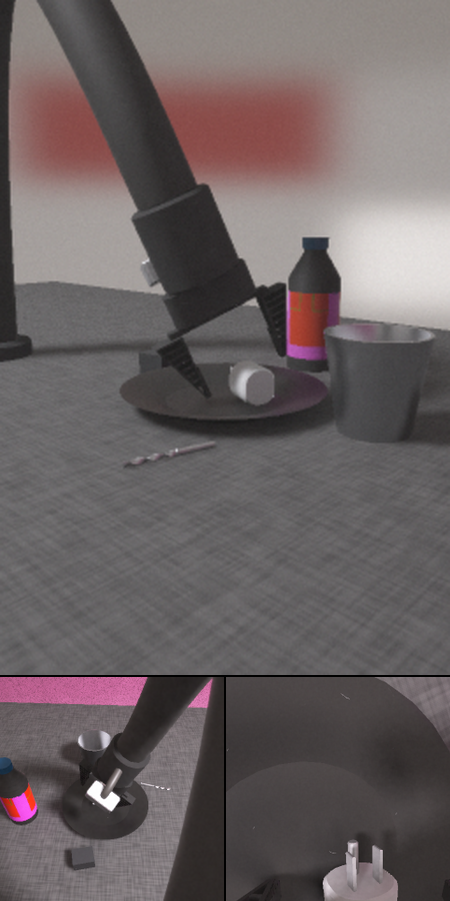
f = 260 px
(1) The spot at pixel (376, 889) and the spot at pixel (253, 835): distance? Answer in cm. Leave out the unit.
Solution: 5.8
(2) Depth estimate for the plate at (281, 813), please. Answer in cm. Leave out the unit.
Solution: 11.3
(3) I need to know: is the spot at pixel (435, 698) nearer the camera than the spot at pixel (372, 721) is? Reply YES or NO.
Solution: NO
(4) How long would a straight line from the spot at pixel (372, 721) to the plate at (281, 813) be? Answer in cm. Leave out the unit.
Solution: 5.6
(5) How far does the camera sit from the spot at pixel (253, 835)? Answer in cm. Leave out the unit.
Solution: 10.9
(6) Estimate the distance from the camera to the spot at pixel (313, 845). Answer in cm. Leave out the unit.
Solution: 12.2
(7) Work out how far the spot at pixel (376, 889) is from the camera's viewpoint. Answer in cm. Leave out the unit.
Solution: 10.5
